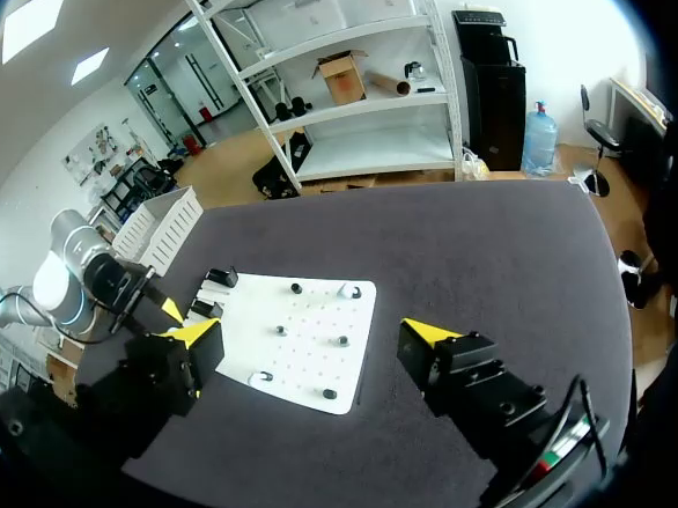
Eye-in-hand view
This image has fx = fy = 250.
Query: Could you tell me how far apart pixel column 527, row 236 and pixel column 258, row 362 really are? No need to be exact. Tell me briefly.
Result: roughly 0.4 m
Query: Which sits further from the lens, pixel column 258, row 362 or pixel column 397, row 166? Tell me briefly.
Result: Pixel column 397, row 166, by depth.
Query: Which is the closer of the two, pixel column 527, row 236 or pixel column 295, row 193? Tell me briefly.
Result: It looks like pixel column 527, row 236 is nearer.
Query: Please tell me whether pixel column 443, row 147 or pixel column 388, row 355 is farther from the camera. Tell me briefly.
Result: Pixel column 443, row 147 is more distant.
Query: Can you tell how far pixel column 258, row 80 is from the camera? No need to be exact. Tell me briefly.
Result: It's about 2.7 m away.
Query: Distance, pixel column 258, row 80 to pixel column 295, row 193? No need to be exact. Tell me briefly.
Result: Estimated: 2.3 m.
